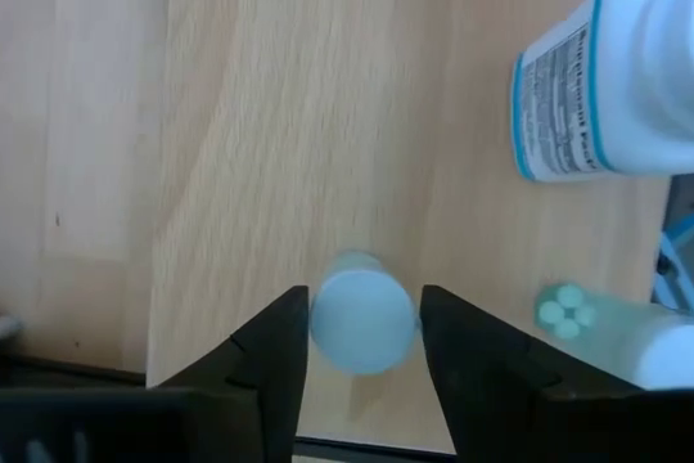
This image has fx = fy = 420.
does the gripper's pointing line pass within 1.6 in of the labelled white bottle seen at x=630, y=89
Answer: no
